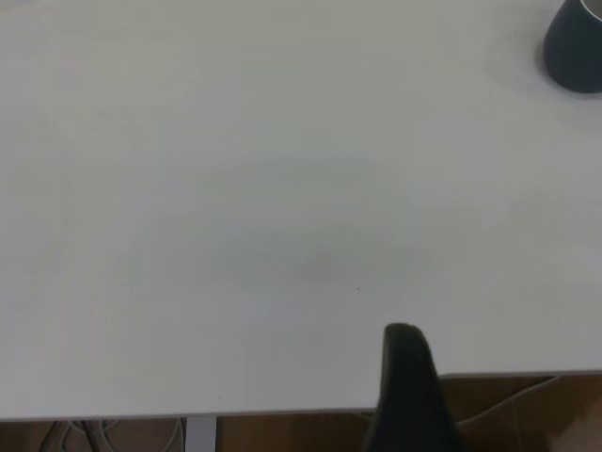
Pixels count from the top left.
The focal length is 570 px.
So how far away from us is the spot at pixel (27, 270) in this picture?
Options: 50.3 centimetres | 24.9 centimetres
50.3 centimetres
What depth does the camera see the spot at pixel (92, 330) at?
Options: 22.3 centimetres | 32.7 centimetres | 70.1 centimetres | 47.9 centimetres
47.9 centimetres
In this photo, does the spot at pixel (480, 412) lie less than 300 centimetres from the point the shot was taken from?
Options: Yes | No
Yes
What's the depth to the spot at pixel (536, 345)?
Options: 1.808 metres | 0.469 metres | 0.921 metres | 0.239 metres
0.469 metres
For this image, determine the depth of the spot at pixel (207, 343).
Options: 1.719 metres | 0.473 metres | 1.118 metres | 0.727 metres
0.473 metres
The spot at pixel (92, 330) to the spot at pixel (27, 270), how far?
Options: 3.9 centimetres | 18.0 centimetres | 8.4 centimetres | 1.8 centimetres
8.4 centimetres
